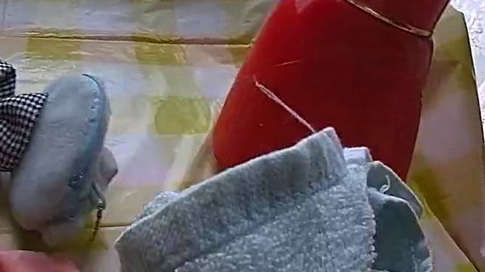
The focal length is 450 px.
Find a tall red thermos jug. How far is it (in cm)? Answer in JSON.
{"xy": [343, 57], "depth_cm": 26.7}
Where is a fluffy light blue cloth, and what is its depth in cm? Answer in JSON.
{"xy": [277, 262], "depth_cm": 9.0}
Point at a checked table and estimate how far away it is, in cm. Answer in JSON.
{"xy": [152, 116], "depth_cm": 37.8}
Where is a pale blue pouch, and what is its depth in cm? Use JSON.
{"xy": [64, 152], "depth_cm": 23.1}
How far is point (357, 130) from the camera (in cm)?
28.2
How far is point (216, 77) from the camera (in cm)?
46.0
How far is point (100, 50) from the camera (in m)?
0.42
